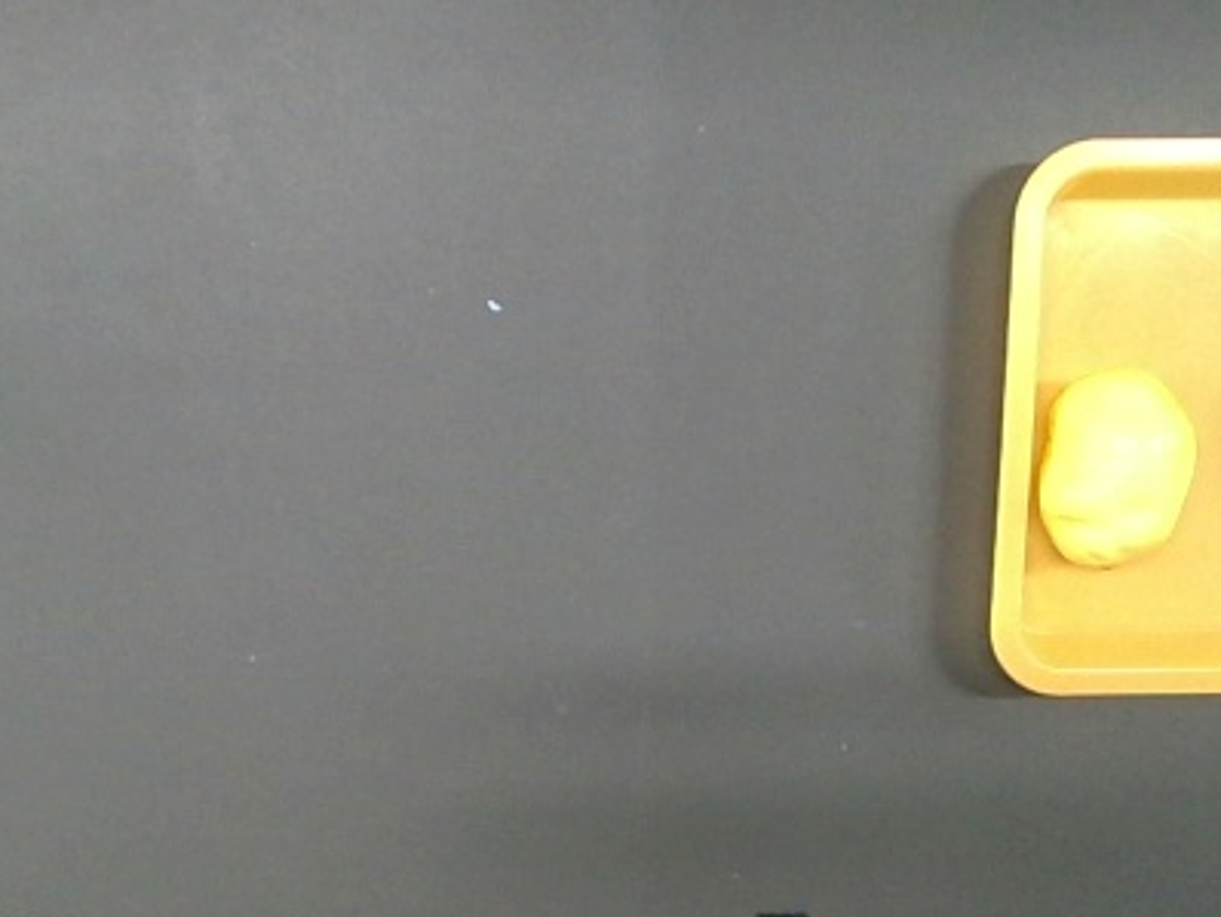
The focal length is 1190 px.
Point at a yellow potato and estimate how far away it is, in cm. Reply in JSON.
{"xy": [1121, 458], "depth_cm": 53.9}
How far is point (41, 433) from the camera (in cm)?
58.9
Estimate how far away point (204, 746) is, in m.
0.62
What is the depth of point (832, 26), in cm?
55.7
